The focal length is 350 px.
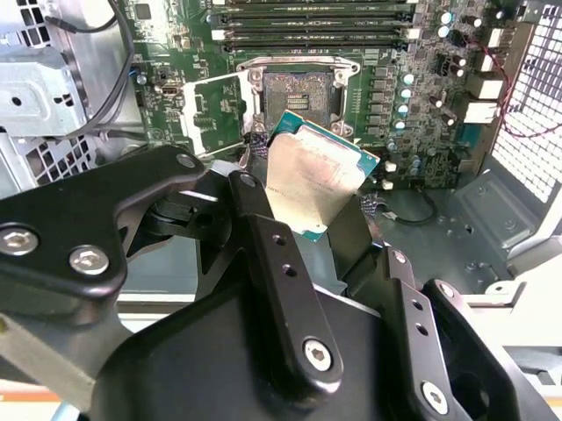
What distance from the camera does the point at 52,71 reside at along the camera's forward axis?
217mm

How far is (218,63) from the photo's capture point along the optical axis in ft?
0.950

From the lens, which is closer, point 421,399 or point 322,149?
point 421,399

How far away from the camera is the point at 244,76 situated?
0.932 feet

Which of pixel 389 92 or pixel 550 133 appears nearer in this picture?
pixel 550 133

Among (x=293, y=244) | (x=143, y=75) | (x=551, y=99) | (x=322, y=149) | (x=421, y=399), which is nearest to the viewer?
(x=421, y=399)

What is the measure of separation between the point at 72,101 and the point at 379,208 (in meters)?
0.266

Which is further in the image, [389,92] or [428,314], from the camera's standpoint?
[389,92]

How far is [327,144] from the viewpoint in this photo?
13.6 centimetres

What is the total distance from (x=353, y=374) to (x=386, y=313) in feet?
0.084

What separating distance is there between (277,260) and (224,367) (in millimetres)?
27

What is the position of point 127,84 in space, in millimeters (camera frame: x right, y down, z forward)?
(-137, -112, 313)

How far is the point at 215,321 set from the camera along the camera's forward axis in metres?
0.067

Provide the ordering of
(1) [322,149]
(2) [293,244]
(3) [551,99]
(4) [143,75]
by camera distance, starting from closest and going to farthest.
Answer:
(2) [293,244]
(1) [322,149]
(3) [551,99]
(4) [143,75]

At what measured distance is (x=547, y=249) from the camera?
217 millimetres

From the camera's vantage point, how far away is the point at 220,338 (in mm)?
64

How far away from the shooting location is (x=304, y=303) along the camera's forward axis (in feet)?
0.238

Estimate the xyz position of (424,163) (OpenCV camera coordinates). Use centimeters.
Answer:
(14.1, -4.4, 33.8)

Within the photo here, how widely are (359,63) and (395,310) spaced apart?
24.9cm

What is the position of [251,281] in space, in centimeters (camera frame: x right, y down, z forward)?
(-0.6, 1.6, 7.9)

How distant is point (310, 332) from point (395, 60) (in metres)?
0.277

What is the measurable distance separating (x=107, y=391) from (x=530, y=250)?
255 mm

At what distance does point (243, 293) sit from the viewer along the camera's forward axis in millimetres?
76
